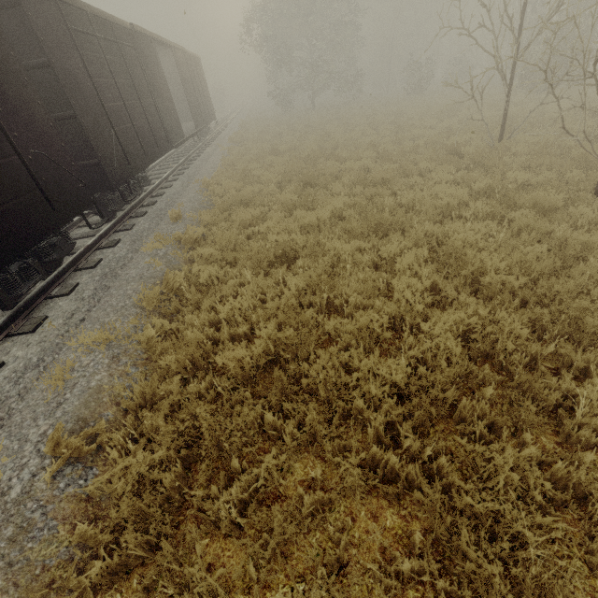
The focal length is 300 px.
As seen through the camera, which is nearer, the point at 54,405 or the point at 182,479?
the point at 182,479

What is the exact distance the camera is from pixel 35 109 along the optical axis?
5.12 metres

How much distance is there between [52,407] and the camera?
3629mm

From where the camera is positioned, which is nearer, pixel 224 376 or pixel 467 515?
pixel 467 515

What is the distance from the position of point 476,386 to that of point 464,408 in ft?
2.05

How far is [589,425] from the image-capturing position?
2.87 meters

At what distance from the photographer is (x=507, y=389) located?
3.29 m

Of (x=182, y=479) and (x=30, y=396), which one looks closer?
(x=182, y=479)

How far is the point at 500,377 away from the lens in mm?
3482

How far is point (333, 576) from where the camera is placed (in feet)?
7.29

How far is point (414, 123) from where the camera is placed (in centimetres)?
1523

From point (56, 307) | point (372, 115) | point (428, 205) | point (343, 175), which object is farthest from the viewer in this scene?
point (372, 115)

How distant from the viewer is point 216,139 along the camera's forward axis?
846 inches

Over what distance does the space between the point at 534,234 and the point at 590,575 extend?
4.62m

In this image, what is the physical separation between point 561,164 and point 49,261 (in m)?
11.9

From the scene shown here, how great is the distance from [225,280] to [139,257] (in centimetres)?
275

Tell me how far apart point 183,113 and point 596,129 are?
2308 cm

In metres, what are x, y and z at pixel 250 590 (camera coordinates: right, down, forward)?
(-0.39, 2.38, 2.45)

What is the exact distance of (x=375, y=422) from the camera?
3.01 metres

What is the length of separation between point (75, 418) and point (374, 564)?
3.49 meters

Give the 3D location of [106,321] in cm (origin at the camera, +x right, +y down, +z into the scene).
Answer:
(-319, 38, 496)

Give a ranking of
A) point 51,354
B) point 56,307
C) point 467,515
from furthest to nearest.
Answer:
point 56,307, point 51,354, point 467,515
